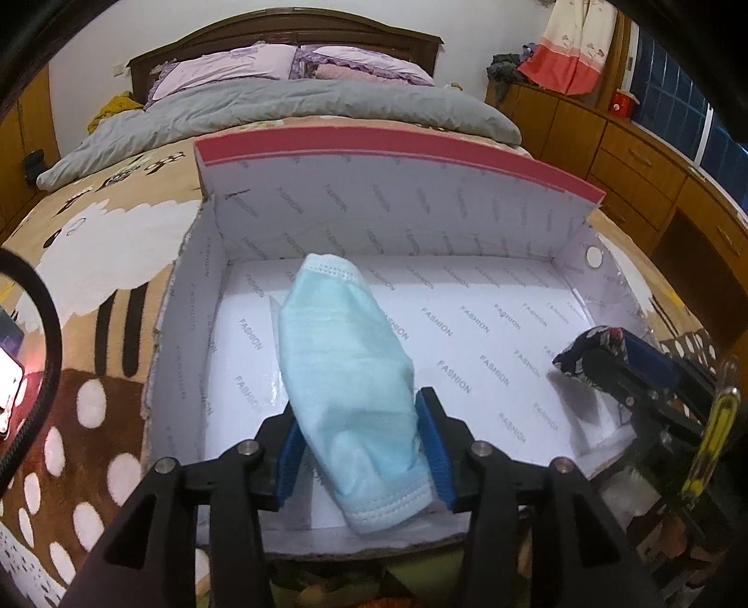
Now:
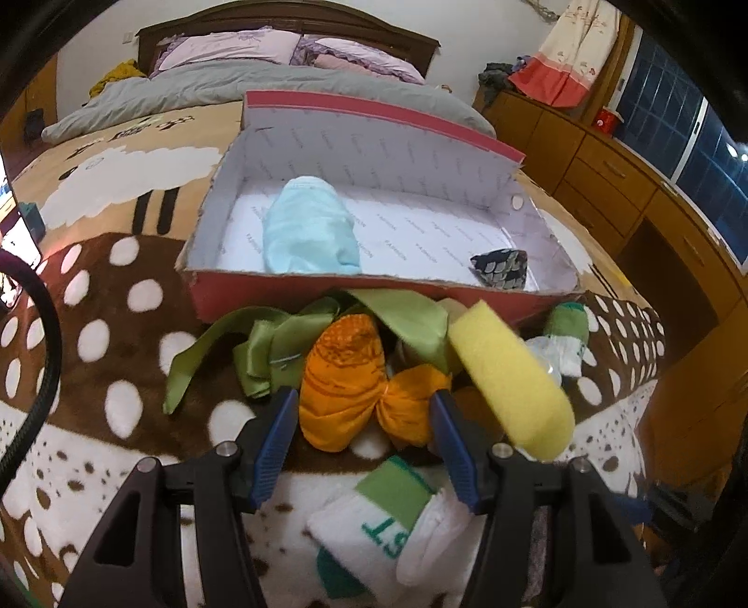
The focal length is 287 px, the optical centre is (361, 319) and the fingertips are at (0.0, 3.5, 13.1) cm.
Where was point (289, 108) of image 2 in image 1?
[269, 158]
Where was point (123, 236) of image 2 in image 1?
[87, 377]
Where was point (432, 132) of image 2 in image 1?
[491, 172]
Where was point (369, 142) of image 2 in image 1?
[400, 194]
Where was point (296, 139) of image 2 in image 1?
[289, 201]
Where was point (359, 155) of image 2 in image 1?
[386, 213]
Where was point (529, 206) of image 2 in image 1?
[609, 265]
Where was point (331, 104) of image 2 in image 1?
[334, 143]
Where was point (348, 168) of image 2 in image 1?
[374, 232]
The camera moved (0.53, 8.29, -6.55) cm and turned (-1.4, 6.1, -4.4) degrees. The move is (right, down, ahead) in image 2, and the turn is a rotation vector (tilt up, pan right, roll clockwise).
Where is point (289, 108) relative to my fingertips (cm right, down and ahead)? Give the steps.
In image 1: (269, 158)
Lens distortion: too large to triangulate
Depth by eye ≈ 18.0 cm
Right of the camera ≈ -5.8 cm
Down from the camera ≈ -17.0 cm
From the fingertips = (right, down, depth) − fingertips = (-5.8, -17.0, 18.0) − (0.0, 3.5, 13.1) = (-5.8, -20.5, 4.9) cm
Is that point where the fingertips would close? no
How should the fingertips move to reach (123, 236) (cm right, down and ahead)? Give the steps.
In image 1: (87, 377)
Lens distortion: too large to triangulate
Depth by eye ≈ 15.7 cm
Right of the camera ≈ -18.4 cm
Down from the camera ≈ -6.4 cm
From the fingertips = (right, down, depth) − fingertips = (-18.4, -6.4, 15.7) − (0.0, 3.5, 13.1) = (-18.4, -9.9, 2.6) cm
Is that point where the fingertips would close? no
